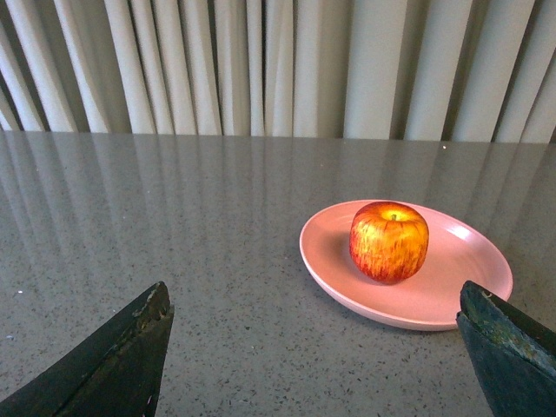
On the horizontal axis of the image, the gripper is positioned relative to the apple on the left.
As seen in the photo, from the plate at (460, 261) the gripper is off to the left.
